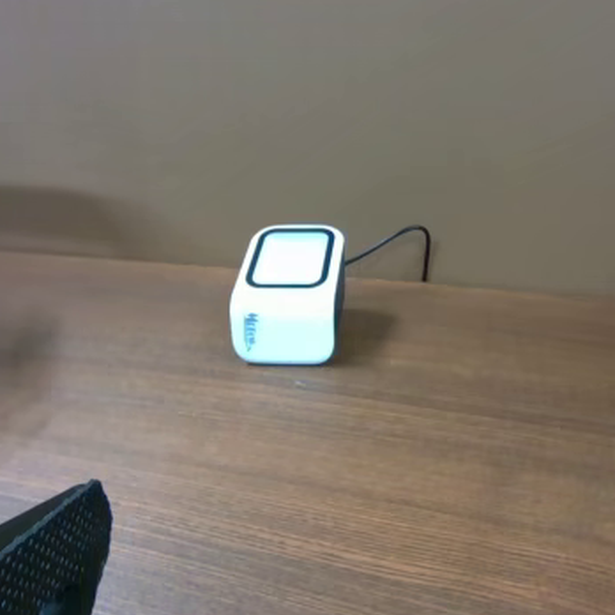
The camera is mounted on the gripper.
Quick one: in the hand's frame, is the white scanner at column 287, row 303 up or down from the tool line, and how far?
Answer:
12.6 cm down
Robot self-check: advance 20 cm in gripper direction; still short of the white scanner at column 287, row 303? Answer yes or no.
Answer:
yes
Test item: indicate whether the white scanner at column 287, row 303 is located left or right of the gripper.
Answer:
left
